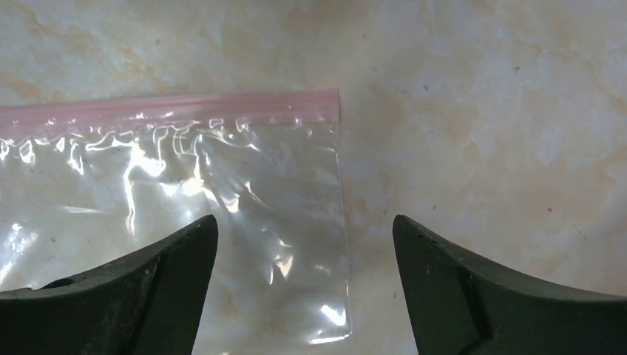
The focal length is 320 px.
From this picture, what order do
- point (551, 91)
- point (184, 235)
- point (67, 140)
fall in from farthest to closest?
point (551, 91)
point (67, 140)
point (184, 235)

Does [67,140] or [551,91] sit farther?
[551,91]

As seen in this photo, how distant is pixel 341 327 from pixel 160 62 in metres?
0.17

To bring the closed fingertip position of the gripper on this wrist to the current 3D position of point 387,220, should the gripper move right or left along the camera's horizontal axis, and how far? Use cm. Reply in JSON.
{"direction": "right", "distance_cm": 4.5}

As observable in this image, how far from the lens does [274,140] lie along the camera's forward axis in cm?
16.8

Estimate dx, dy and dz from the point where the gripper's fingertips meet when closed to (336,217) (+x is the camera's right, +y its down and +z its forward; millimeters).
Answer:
(17, 0, 25)

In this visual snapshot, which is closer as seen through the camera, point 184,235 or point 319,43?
point 184,235

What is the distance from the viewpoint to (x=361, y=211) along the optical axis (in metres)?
0.17

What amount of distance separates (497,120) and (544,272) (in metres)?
0.10

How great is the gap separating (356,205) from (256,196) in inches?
2.11

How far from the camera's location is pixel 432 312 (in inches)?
4.04

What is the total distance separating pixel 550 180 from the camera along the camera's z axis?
0.19 meters

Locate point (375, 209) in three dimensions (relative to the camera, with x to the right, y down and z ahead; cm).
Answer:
(3.4, 1.6, 17.6)

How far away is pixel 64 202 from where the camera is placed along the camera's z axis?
0.523ft

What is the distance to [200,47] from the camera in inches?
6.34

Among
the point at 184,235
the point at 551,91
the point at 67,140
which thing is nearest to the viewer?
the point at 184,235

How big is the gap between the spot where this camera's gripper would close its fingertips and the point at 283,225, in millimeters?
26

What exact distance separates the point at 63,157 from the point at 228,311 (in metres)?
0.12

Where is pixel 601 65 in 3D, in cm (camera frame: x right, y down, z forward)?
(16.8, -6.7, 18.4)

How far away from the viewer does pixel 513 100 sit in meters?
0.18

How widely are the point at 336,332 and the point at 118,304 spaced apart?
13.4 centimetres

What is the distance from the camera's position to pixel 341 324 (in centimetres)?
17.9

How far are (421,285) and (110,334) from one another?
0.09m

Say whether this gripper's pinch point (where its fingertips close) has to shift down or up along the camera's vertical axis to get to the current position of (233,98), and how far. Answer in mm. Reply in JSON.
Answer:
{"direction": "up", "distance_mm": 62}

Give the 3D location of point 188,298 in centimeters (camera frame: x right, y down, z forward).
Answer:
(-4.4, 4.2, 11.2)

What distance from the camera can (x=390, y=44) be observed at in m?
0.17
